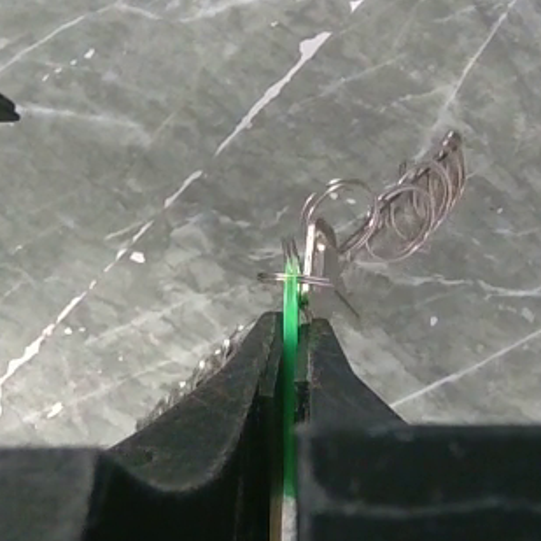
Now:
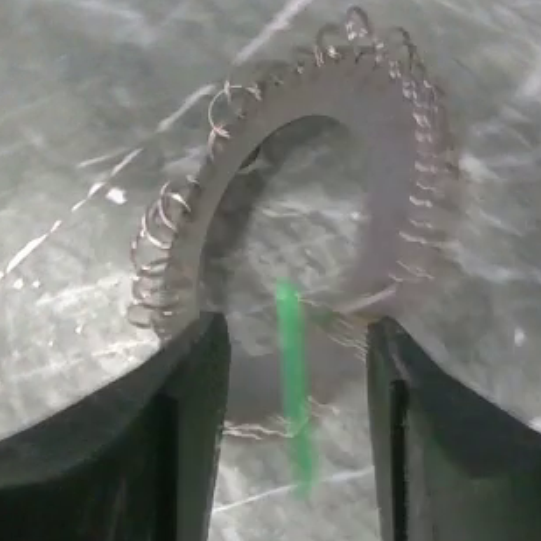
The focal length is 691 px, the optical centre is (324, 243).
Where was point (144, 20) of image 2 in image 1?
[143, 127]
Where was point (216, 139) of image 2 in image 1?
[208, 209]
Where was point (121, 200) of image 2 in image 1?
[142, 260]
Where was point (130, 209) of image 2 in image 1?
[149, 265]
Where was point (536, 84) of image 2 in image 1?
[424, 152]
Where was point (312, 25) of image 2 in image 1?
[268, 123]
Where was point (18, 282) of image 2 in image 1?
[67, 330]
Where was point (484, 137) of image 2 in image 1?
[394, 190]
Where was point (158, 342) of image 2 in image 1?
[183, 358]
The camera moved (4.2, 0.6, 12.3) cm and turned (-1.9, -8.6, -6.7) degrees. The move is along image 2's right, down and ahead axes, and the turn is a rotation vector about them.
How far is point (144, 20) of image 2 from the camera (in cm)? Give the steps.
Same point in image 1: (143, 127)
Lens distortion: small
Corrected for the turn = (143, 127) rotated by (1.9, 8.6, 6.7) degrees = (265, 93)
Disparity in x = 265 − 144 = 121 px
Pixels from centre = 265 − 324 = -59 px
Depth = (focal length × move right − pixels from centre × move ahead) / disparity = (691 × 4.2 − (-59) × 12.3) / 121 = (2902.2 − (-725.7)) / 121 = 3627.9 / 121 = 30.0 cm
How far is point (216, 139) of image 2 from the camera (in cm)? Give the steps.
Same point in image 1: (208, 209)
Lens distortion: small
Corrected for the turn = (208, 209) rotated by (1.9, 8.6, 6.7) degrees = (318, 179)
Disparity in x = 318 − 216 = 102 px
Pixels from centre = 318 − 324 = -6 px
Depth = (focal length × move right − pixels from centre × move ahead) / disparity = (691 × 4.2 − (-6) × 12.3) / 102 = (2902.2 − (-73.8)) / 102 = 2976 / 102 = 29.2 cm
